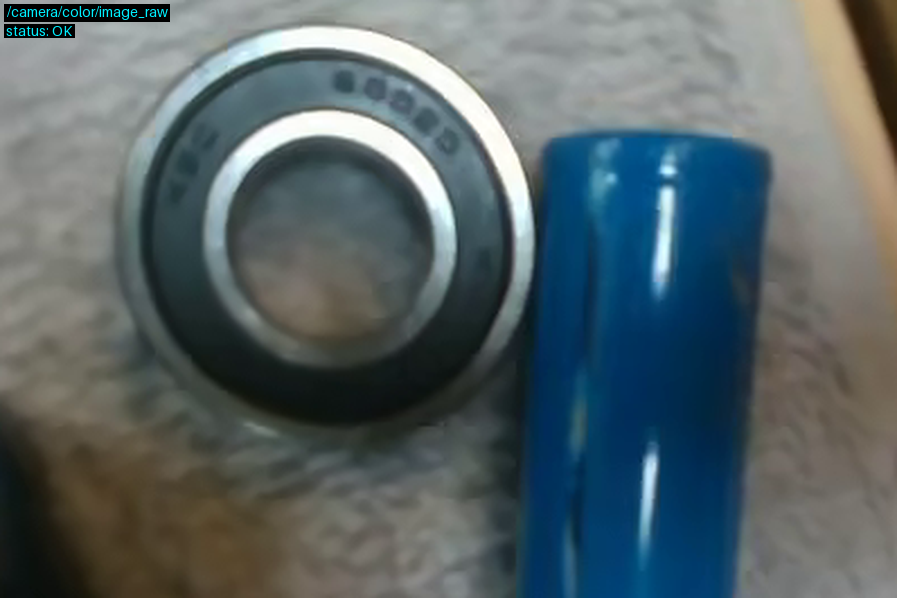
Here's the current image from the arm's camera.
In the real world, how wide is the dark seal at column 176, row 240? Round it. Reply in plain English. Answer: The dark seal at column 176, row 240 measures 0.03 m across.
